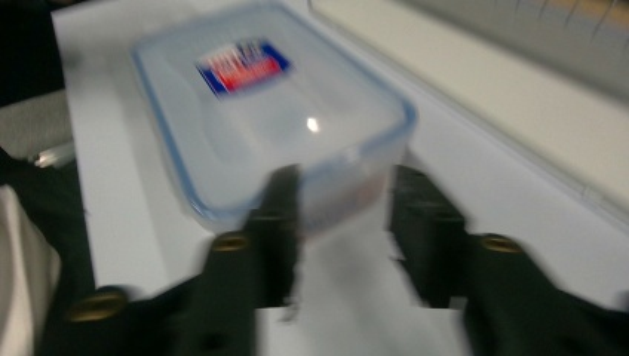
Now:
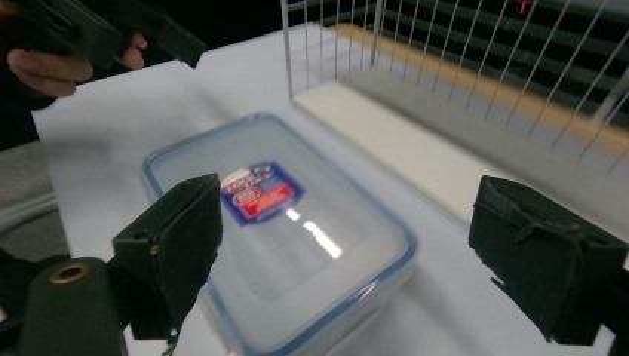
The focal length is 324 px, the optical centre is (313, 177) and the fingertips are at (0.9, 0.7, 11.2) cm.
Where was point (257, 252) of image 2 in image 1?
[231, 122]
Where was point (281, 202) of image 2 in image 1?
[265, 76]
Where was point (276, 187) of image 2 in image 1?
[262, 61]
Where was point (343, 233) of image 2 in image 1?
[331, 108]
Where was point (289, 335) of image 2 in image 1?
[249, 196]
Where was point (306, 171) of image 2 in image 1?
[300, 50]
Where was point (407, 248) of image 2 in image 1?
[402, 121]
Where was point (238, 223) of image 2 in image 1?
[215, 96]
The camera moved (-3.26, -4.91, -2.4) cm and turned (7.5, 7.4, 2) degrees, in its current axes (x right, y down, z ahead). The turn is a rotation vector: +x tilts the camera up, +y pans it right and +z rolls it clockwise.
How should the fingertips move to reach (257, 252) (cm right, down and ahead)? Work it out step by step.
Same point in image 1: (231, 122)
Lens distortion: small
Without the rotation = (231, 122) rotated by (-7.5, -7.4, -2) degrees = (185, 167)
Parallax in y = 167 - 252 = -85 px
Pixels from centre = 167 - 177 = -10 px
Depth = (focal length × move down - pixels from centre × move ahead) / parallax = (324 × (-4.91) - (-10) × (-2.4)) / (-85) = (-1590.84 - 24) / (-85) = -1614.84 / (-85) = 19.0 cm
Right of the camera = (x - centre x) × depth / focal length = (257 - 313) × 19.0 / 324 = -3.3 cm
Down from the camera = (y - centre y) × depth / focal length = (252 - 177) × 19.0 / 324 = 4.4 cm
From the fingertips = (right, down, depth) - fingertips = (-3.3, 4.4, 19.0) - (0.9, 0.7, 11.2) = (-4.2, 3.7, 7.8) cm
Would closing now pinch that exact spot? no
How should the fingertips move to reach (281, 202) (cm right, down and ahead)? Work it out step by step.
Same point in image 1: (265, 76)
Lens distortion: small
Without the rotation = (265, 76) rotated by (-7.5, -7.4, -2) degrees = (221, 121)
Parallax in y = 121 - 202 = -81 px
Pixels from centre = 121 - 177 = -56 px
Depth = (focal length × move down - pixels from centre × move ahead) / parallax = (324 × (-4.91) - (-56) × (-2.4)) / (-81) = (-1590.84 - 134.4) / (-81) = -1725.24 / (-81) = 21.3 cm
Right of the camera = (x - centre x) × depth / focal length = (281 - 313) × 21.3 / 324 = -2.1 cm
Down from the camera = (y - centre y) × depth / focal length = (202 - 177) × 21.3 / 324 = 1.6 cm
From the fingertips = (right, down, depth) - fingertips = (-2.1, 1.6, 21.3) - (0.9, 0.7, 11.2) = (-3.0, 0.9, 10.1) cm
Would closing now pinch that exact spot? no
